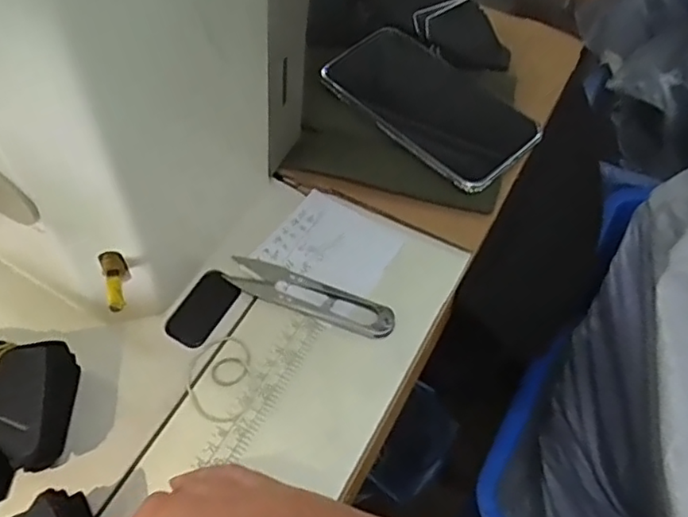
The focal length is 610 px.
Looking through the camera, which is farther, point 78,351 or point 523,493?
point 523,493

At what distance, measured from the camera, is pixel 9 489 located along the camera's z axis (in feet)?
1.094

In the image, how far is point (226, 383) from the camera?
1.207ft

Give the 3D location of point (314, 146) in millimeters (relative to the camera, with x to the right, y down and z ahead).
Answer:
(-23, -85, 462)

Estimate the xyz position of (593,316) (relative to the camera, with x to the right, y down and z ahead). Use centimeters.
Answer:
(27.5, 6.4, 67.0)

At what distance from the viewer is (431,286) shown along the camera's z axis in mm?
398

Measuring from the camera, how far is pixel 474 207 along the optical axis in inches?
16.48

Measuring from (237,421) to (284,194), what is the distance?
0.168 metres

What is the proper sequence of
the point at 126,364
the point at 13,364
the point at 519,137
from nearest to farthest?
1. the point at 13,364
2. the point at 126,364
3. the point at 519,137

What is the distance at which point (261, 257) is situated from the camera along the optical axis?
41.8 centimetres

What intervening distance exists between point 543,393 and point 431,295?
0.398 m

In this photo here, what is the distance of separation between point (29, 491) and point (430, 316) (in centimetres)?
25.1

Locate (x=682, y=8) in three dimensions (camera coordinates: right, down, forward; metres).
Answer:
(0.466, -0.344, 0.836)

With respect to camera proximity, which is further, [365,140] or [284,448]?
[365,140]

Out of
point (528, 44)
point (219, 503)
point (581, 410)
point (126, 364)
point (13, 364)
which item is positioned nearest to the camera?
point (219, 503)

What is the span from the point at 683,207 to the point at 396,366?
321 mm

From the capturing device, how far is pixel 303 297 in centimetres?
39.5

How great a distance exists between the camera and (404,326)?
38.0 cm

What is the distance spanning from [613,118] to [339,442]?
618 millimetres

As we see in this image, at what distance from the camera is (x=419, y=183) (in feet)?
1.406

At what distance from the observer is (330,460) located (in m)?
0.340

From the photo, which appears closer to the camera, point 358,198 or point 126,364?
point 126,364

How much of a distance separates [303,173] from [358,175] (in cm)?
4.2
